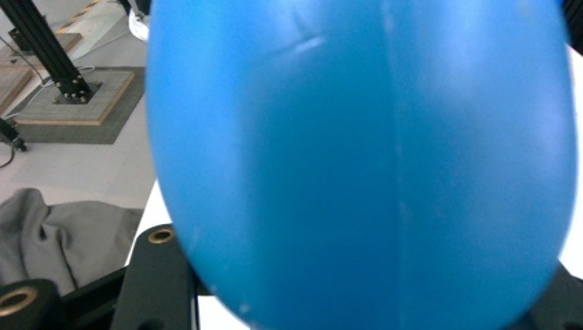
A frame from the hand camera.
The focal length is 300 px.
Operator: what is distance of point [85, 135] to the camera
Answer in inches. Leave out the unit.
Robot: 52.0
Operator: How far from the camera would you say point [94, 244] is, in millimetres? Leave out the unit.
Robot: 346
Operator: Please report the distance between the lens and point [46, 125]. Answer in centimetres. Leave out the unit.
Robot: 136.5
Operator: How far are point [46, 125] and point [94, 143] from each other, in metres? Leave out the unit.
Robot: 0.298
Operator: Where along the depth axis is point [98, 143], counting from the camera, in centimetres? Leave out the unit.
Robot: 128.8
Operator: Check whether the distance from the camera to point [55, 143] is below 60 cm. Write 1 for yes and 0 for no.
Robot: 0
